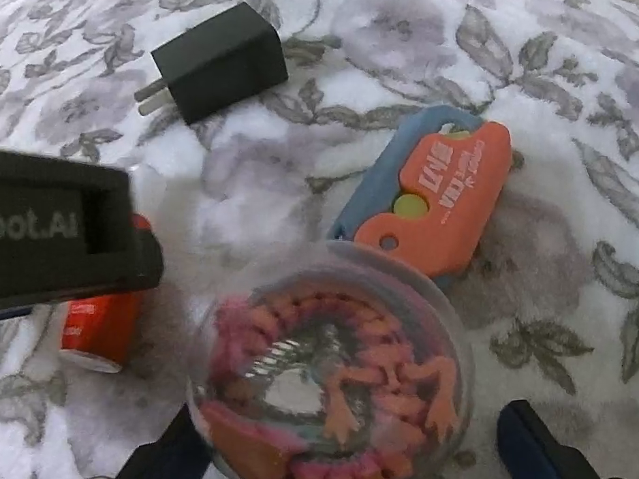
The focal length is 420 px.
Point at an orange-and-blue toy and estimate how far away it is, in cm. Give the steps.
Location: (423, 205)
Opposite edges: (374, 162), (491, 215)
Size in pixels = √((491 - 374)² + (215 - 162)²) = 128 px
Physical size ≈ 4.2 cm
Depth = focal length × physical size / size in pixels = 420 × 4.2 / 128 = 13.8 cm
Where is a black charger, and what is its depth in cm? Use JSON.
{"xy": [230, 57], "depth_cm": 15.1}
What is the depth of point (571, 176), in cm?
15.5
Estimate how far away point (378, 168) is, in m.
0.136
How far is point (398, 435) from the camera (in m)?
0.088
